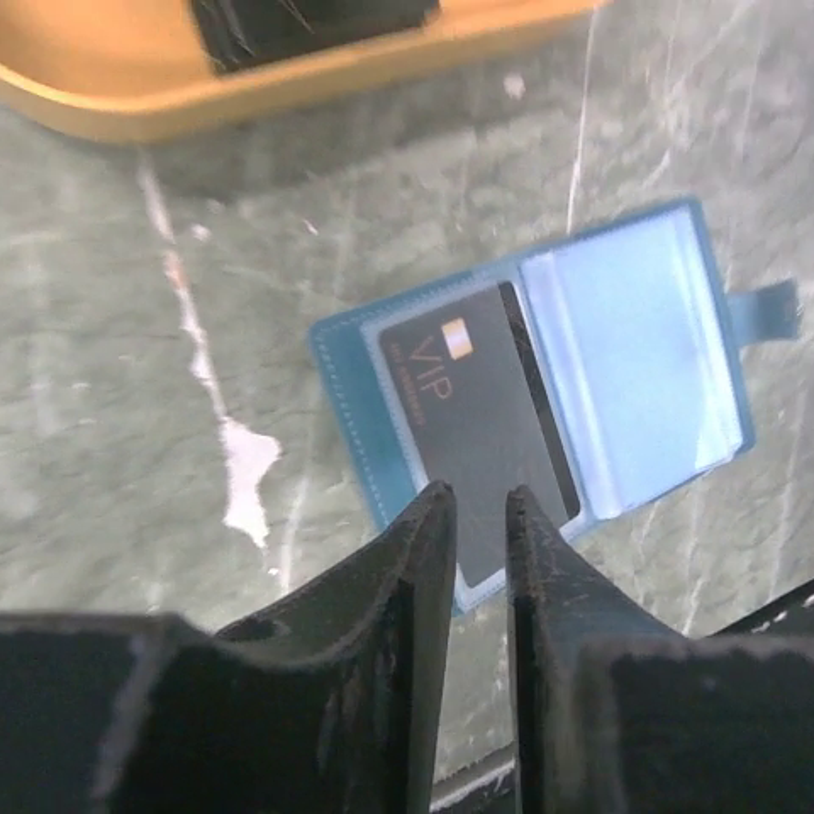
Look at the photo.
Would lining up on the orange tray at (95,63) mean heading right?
nope
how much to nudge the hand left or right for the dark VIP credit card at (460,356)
left: 1.0 centimetres
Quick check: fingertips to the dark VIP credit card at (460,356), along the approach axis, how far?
approximately 7.4 centimetres
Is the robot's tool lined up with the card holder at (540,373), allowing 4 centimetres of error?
nope
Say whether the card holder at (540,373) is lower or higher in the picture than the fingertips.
higher
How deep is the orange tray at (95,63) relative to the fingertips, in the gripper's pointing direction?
approximately 10.4 centimetres
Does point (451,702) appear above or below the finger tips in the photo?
below
